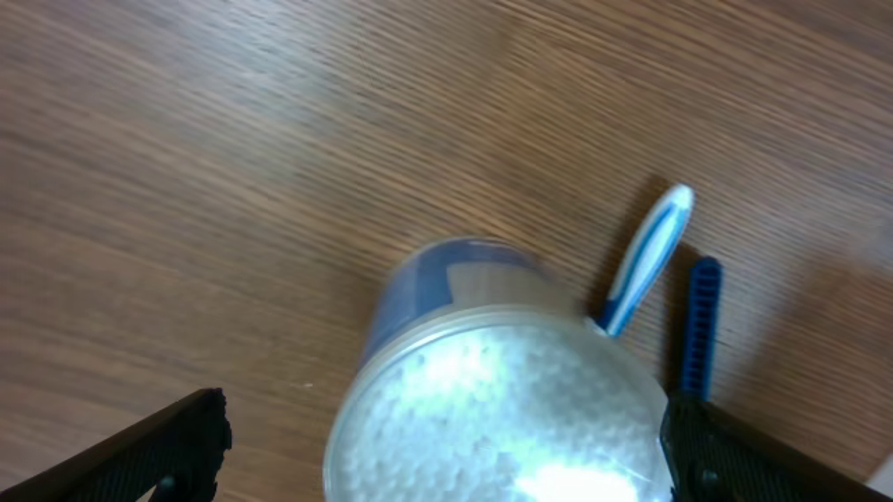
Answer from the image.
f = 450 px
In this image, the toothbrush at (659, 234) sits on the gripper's right.
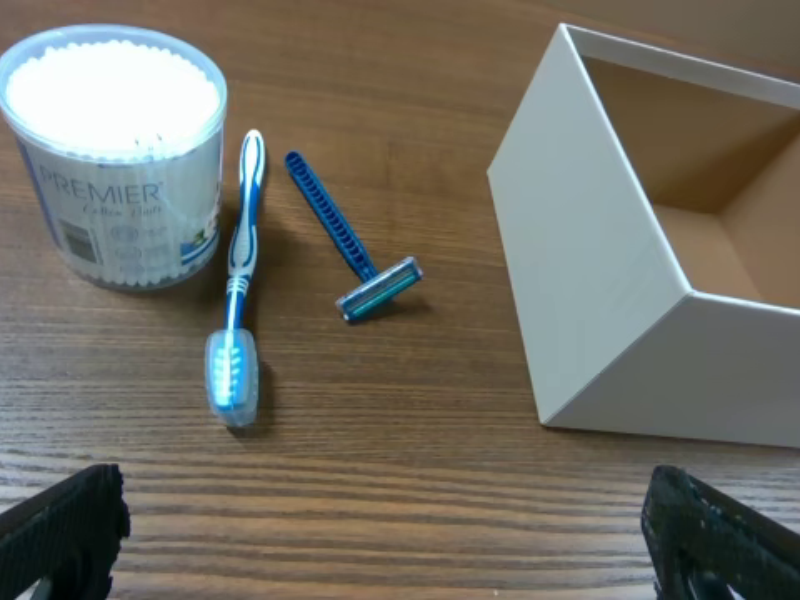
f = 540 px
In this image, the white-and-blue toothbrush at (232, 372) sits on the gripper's left.
